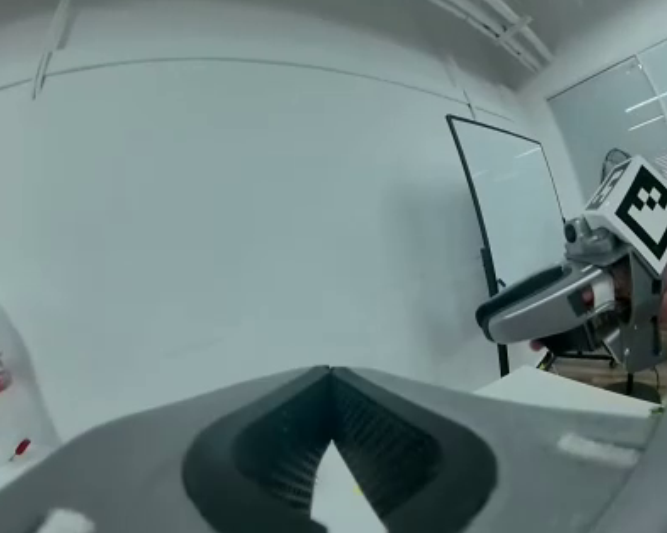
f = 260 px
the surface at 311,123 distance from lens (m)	0.939
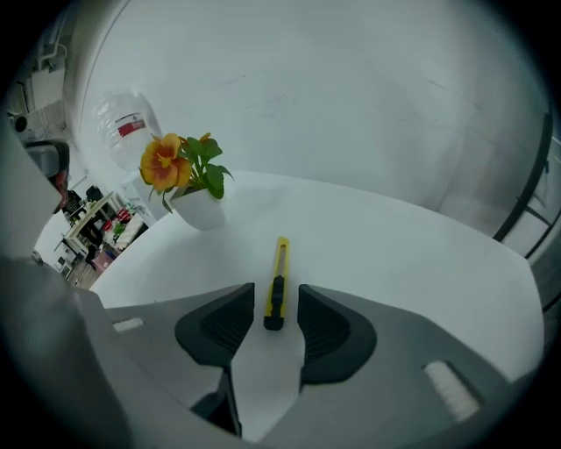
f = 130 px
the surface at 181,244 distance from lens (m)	0.189
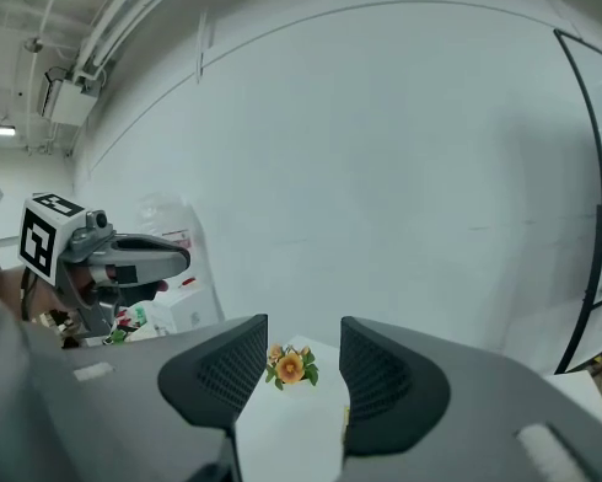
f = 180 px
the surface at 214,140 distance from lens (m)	0.811
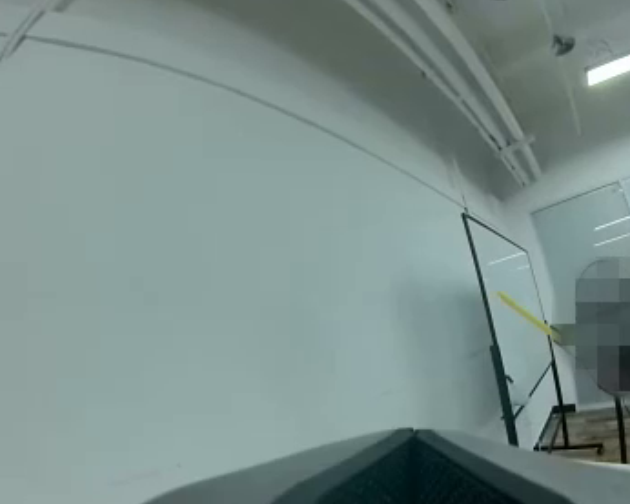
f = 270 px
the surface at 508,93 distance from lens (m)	2.224
